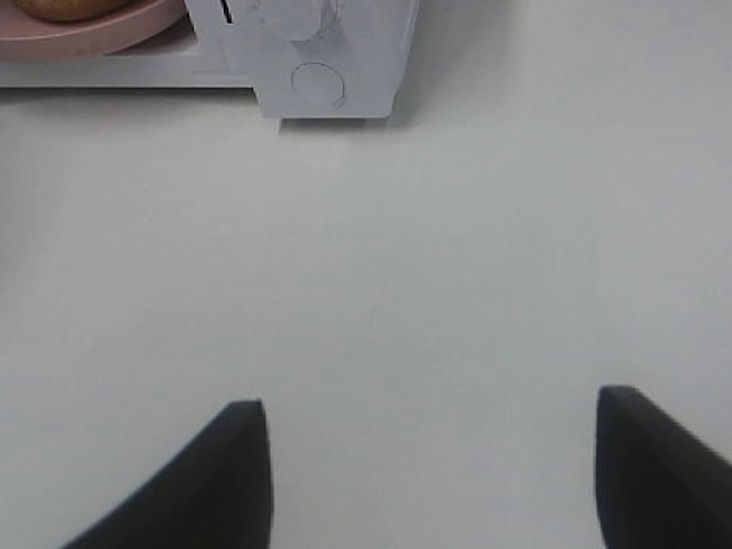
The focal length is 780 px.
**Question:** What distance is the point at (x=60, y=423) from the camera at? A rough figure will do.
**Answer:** 434 mm

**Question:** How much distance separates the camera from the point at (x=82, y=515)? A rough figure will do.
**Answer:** 398 mm

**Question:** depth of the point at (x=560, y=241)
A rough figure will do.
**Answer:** 465 mm

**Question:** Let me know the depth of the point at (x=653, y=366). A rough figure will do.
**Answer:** 402 mm

